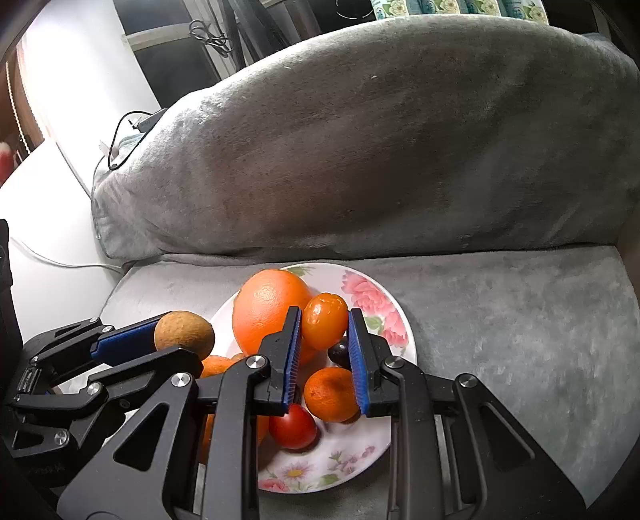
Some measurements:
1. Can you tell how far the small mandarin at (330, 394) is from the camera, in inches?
Maybe 4.9 inches.
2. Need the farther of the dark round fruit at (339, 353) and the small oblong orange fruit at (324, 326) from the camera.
My answer is the dark round fruit.
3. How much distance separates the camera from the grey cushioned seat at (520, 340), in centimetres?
About 12.4 centimetres from the camera.
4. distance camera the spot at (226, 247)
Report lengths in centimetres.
Estimated at 29.0 centimetres.
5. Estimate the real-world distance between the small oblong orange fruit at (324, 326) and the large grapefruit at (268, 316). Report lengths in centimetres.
I'd say 5.1 centimetres.
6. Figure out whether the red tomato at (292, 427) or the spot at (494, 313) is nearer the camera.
The red tomato at (292, 427), by the look of it.
